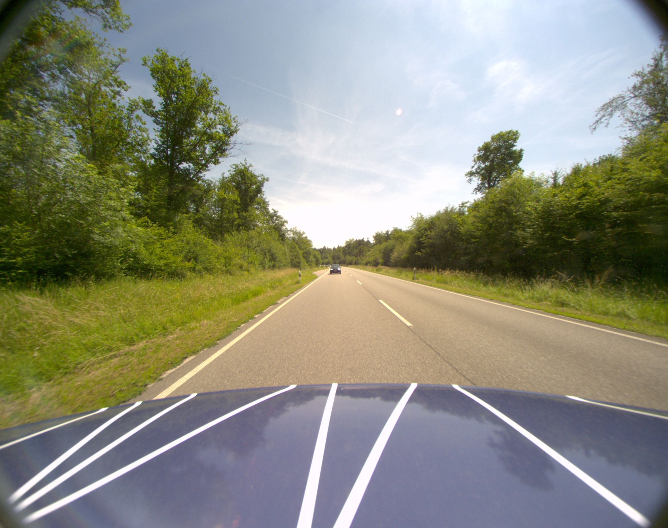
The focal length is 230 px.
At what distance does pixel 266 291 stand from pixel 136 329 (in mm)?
9329

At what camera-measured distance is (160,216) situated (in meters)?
14.9

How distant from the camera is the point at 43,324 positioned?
16.0 ft

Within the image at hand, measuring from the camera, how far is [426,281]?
18.5m

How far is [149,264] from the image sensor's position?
11.0 meters

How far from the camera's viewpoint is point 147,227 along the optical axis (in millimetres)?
12953

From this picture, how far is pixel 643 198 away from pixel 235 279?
21.2 metres

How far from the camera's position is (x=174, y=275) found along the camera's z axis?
12.9 metres

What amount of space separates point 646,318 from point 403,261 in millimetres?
34990

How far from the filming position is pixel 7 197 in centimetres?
716

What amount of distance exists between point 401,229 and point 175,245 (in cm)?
6817

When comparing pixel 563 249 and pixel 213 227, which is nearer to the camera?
pixel 563 249

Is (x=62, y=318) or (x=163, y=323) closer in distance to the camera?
(x=62, y=318)

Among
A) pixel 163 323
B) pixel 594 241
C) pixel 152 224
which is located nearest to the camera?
pixel 163 323

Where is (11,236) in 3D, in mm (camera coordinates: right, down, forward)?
(-8695, -803, 6299)

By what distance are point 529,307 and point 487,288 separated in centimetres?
469

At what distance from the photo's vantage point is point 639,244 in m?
10.6

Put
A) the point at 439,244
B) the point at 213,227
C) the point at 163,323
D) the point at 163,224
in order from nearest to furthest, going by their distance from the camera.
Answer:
1. the point at 163,323
2. the point at 163,224
3. the point at 439,244
4. the point at 213,227

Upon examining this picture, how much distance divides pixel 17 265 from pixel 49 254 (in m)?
0.96

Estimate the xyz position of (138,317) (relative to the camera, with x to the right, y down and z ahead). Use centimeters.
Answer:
(-517, 133, 616)

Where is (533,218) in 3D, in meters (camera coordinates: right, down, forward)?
(12.72, -3.08, 15.07)

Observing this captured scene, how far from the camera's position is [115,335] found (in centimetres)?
518
